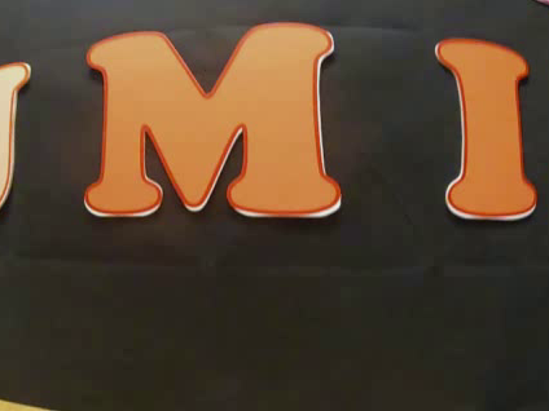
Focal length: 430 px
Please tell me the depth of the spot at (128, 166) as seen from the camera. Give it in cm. around 54.9 centimeters
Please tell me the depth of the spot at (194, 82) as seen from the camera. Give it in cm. around 55.0 centimeters
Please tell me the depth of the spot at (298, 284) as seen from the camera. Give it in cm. around 54.7 centimeters
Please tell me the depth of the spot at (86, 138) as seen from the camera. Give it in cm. around 55.9 centimeters
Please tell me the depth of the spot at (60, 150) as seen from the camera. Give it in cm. around 56.0 centimeters
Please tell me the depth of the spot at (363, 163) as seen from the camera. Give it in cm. around 54.8 centimeters
